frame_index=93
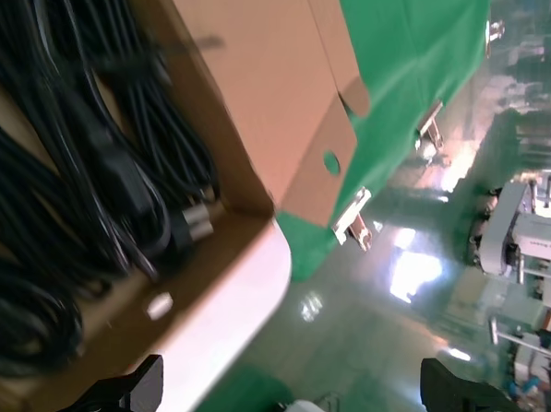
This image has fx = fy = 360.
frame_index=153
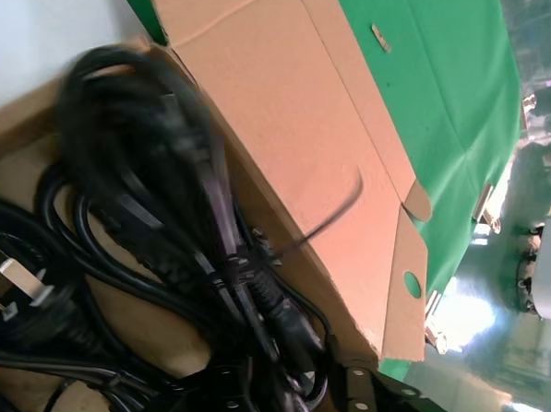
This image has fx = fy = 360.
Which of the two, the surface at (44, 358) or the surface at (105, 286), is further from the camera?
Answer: the surface at (105, 286)
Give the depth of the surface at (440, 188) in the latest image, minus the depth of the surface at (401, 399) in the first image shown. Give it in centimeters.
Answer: -21.9 centimetres
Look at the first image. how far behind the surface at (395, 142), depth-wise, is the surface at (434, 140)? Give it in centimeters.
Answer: 8.6 centimetres
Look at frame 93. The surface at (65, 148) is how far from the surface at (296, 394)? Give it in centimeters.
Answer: 38.6 centimetres
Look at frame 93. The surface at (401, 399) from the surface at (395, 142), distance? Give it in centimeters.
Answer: 48.6 centimetres
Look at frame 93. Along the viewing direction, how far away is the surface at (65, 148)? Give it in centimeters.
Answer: 14.8 centimetres
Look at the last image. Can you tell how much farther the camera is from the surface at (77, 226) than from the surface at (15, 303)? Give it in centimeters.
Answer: 2.8 centimetres
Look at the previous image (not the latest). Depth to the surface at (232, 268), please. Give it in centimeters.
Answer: 23.1 centimetres
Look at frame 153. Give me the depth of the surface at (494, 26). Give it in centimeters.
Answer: 55.8 centimetres
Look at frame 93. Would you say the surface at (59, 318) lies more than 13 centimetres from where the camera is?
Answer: yes
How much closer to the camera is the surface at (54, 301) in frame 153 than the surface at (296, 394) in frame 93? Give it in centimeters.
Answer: 28.5 centimetres
